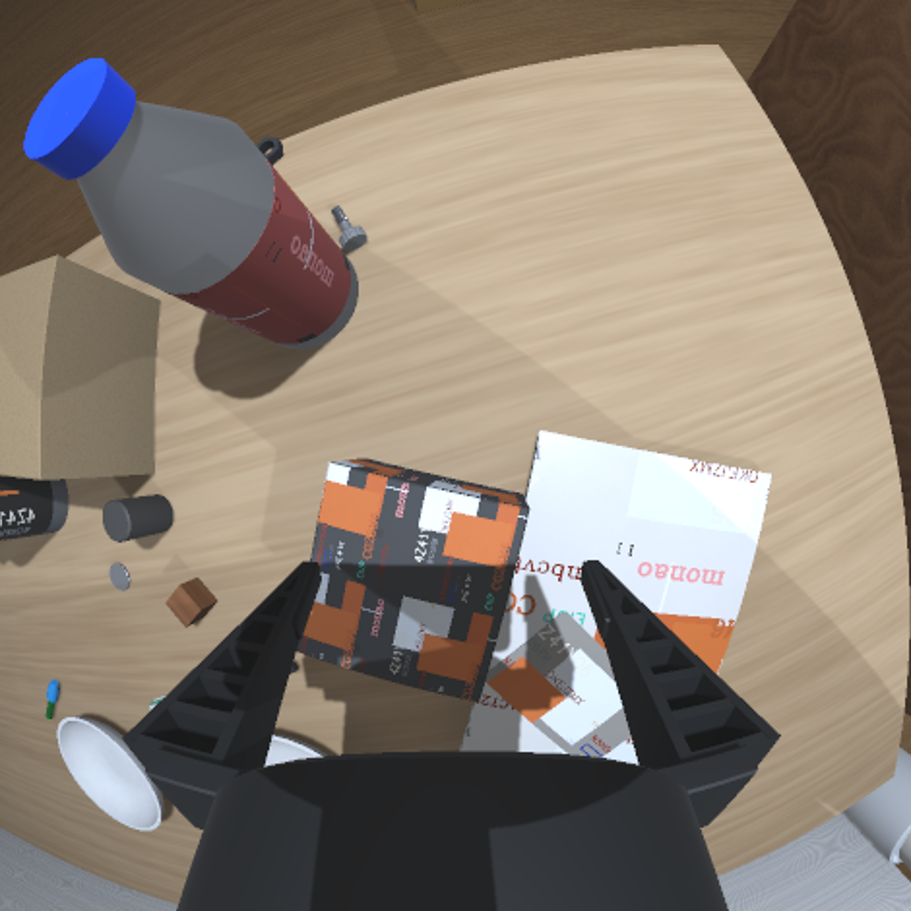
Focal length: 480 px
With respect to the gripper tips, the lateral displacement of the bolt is 50 millimetres left.
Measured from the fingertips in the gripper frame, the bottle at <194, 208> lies 71 millimetres left, 96 millimetres up and 22 millimetres forward.
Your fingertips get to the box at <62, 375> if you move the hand 185 millimetres left, 37 millimetres up and 71 millimetres forward.
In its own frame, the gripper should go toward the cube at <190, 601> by 141 millimetres left and 92 millimetres down.
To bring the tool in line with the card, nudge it right.
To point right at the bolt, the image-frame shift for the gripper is up.
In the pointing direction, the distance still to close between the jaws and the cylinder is 80 millimetres.
